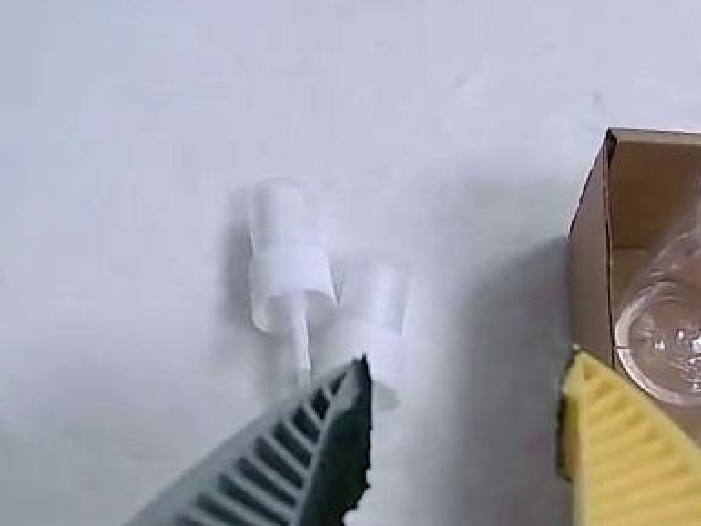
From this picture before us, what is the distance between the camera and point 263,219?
241 millimetres

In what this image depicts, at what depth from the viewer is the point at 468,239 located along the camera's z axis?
0.252m

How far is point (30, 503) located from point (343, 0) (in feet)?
0.611

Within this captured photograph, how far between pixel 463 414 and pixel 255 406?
2.23 inches

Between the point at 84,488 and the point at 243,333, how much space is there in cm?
5.5

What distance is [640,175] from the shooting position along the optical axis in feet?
0.715

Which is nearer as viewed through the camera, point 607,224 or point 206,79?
point 607,224

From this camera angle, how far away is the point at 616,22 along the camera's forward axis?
11.41 inches

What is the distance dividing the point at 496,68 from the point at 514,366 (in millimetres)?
107

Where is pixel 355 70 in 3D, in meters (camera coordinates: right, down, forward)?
(0.002, -0.066, 0.278)

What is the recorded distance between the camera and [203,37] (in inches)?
11.14

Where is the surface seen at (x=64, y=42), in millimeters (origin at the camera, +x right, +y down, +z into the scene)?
(-95, -74, 281)

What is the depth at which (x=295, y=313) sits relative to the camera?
226mm

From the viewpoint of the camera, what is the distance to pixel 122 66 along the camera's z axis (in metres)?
0.278

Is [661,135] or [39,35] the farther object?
[39,35]

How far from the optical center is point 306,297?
8.93 inches

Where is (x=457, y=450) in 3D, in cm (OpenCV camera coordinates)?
(2.9, 5.1, 22.6)

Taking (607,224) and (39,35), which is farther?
(39,35)

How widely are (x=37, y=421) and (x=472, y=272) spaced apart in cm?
12.6

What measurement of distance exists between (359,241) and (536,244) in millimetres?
55

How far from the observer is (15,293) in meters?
0.243
